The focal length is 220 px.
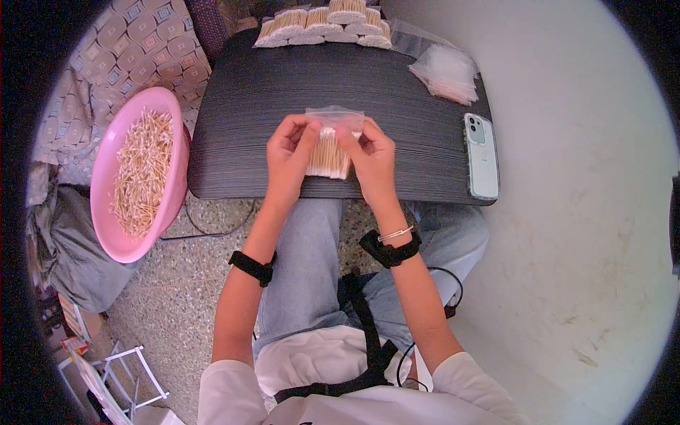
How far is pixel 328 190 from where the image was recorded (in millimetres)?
317

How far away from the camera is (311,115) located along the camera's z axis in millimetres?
232

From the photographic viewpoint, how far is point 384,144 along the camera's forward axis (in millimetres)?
264

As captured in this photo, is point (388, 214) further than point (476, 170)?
No

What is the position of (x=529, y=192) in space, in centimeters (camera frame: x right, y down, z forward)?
(36.0, -6.7, 34.2)

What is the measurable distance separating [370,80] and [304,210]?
0.25m

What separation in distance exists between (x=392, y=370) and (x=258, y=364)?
0.875ft

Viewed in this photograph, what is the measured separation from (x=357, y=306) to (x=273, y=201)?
0.31 metres

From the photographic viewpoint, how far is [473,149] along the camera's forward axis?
1.120 ft

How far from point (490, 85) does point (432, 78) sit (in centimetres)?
16.9

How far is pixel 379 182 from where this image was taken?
0.27 m

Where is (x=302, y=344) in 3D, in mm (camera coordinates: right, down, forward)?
(-96, 214, 338)

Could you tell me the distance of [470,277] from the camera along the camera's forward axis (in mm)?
613

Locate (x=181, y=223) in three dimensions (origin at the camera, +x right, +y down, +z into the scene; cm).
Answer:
(-75.1, -0.8, 71.3)

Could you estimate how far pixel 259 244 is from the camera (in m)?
0.27

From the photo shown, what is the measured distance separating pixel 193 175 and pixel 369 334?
0.43 m

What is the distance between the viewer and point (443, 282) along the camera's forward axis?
429 millimetres

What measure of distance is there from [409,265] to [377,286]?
0.20m

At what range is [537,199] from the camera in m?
0.32
